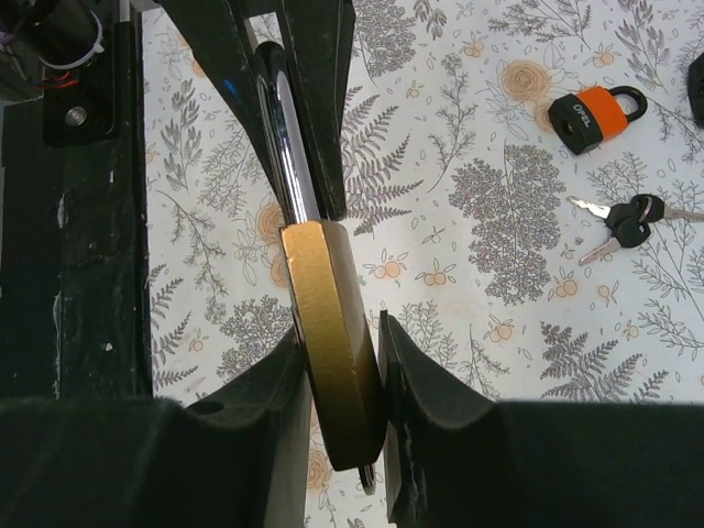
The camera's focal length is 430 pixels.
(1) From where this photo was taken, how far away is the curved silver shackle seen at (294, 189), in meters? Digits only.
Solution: 0.10
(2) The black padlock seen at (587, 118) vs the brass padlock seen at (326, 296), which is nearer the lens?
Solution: brass padlock
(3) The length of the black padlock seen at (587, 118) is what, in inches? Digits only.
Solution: 3
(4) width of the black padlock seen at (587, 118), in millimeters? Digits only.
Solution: 42
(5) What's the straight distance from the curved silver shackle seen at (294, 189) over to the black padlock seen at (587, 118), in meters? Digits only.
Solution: 0.31
